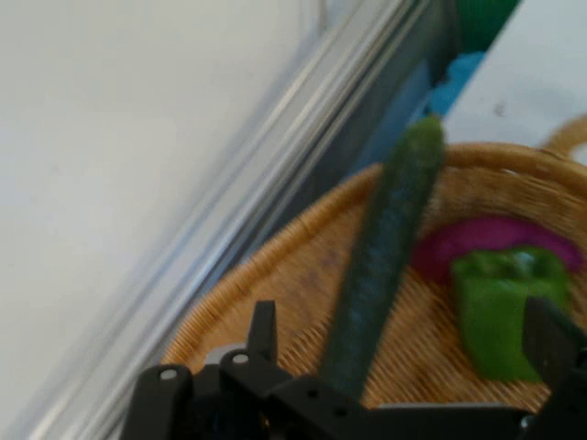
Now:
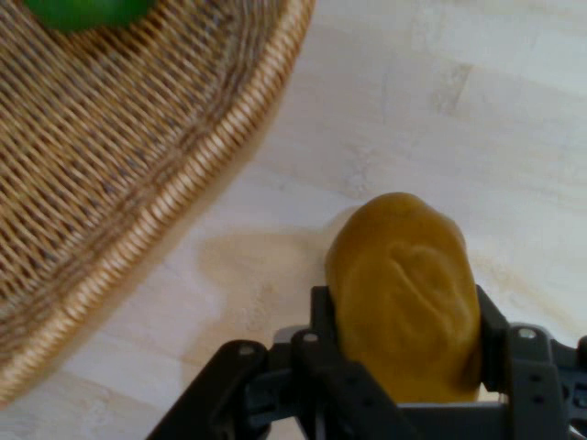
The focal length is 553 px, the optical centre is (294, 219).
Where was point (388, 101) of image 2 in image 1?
out of view
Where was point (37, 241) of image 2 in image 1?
out of view
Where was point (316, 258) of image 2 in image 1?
out of view
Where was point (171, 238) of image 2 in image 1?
out of view
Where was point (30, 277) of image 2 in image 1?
out of view
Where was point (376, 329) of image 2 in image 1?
out of view
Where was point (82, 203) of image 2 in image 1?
out of view
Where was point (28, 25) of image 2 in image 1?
[438, 352]
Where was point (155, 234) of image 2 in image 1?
out of view
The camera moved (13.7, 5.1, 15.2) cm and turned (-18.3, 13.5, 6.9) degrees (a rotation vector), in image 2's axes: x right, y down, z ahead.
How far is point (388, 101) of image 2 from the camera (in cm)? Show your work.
Same point in image 1: out of view, so can't triangulate
Depth ~ 25.3 cm
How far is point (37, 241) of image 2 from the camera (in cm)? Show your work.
Same point in image 1: out of view, so can't triangulate
Depth ~ 26.5 cm
